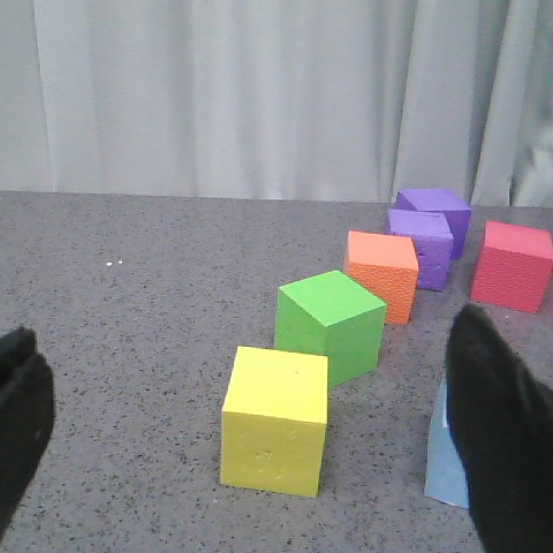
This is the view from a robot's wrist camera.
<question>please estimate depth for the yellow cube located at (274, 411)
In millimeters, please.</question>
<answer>323 millimeters</answer>
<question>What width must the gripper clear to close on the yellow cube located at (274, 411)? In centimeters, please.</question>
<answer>5.8 centimeters</answer>
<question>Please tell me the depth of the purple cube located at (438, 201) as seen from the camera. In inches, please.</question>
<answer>24.3 inches</answer>
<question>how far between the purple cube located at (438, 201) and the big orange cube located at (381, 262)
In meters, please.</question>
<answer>0.169 meters</answer>
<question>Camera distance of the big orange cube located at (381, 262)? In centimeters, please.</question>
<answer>48.9 centimeters</answer>
